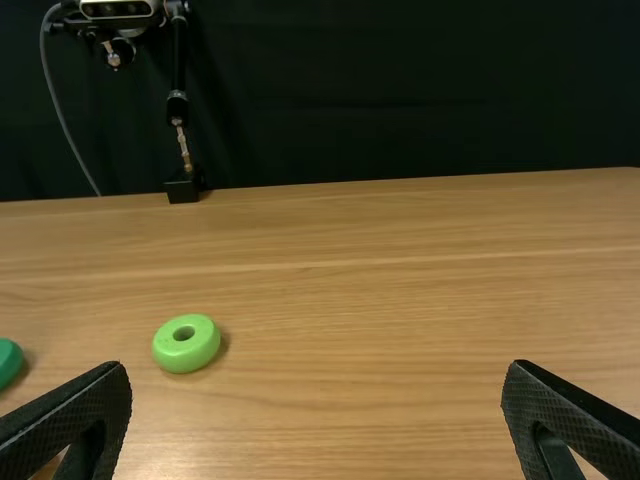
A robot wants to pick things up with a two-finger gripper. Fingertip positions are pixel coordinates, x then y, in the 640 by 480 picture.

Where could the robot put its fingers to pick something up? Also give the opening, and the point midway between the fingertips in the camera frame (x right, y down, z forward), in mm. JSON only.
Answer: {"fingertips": [[141, 367], [232, 333]], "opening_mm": 76, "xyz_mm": [-102, 89, 318]}

